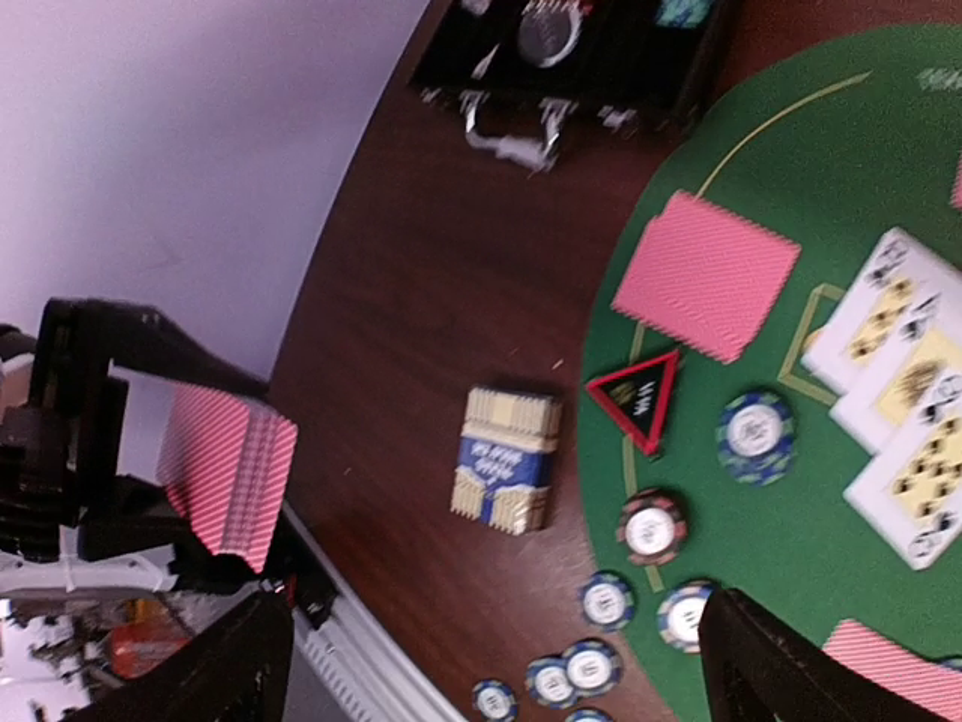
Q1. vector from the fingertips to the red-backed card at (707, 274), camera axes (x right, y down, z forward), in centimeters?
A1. (12.7, -10.3, 18.8)

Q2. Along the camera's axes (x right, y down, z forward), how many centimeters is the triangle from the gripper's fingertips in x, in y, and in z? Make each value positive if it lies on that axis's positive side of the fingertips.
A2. (8.4, -3.3, 19.9)

